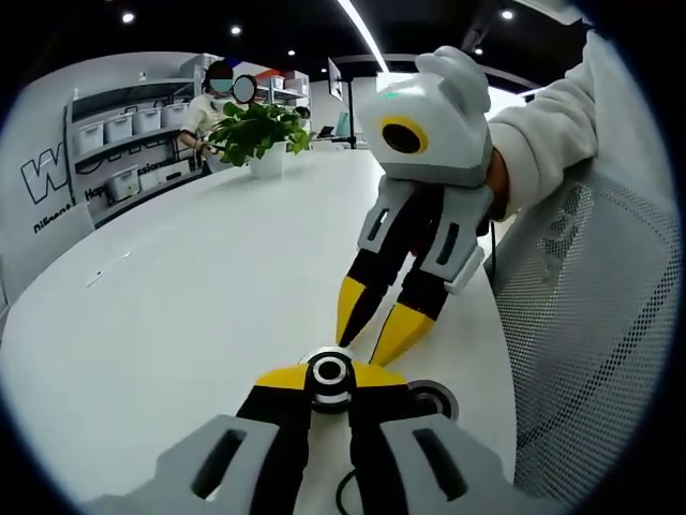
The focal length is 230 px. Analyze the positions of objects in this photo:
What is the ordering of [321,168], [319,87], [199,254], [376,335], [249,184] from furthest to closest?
[319,87]
[321,168]
[249,184]
[199,254]
[376,335]

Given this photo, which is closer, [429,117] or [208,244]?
[429,117]

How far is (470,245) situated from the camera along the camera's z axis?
0.111m

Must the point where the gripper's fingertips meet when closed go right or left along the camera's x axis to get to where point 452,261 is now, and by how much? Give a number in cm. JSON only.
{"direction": "right", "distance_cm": 6.0}

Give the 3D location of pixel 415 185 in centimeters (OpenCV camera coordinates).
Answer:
(5.5, -5.5, 14.9)

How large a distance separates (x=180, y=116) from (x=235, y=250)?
236.6 cm

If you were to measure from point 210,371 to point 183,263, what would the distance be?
199 mm

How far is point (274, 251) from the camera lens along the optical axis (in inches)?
11.24

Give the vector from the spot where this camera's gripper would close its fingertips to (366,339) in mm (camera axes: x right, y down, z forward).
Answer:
(17, 1, 49)

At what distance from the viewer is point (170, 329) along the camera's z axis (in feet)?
0.546

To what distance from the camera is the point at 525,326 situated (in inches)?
6.25

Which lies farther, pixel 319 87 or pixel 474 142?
pixel 319 87

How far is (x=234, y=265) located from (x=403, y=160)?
0.224 metres

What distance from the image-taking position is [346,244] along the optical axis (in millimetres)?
295

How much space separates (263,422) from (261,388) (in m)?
0.021

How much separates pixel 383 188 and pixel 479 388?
0.545 ft

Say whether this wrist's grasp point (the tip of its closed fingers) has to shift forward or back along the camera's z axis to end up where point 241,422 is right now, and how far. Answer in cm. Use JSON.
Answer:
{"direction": "back", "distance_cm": 6.0}

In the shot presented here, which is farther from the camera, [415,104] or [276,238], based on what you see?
[276,238]

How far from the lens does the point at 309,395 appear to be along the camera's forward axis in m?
0.084

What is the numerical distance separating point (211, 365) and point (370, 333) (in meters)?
0.128

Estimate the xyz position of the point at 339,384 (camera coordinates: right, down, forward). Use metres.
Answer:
(0.000, 0.069, 0.114)

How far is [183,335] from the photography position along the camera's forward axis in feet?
0.535

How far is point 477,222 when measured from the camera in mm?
112

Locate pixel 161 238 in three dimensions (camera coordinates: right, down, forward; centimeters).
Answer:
(-35.8, -4.7, 35.3)

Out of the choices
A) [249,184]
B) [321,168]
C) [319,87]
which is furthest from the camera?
[319,87]

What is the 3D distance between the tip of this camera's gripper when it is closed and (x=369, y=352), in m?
0.044

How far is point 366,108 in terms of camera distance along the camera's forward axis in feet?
0.354
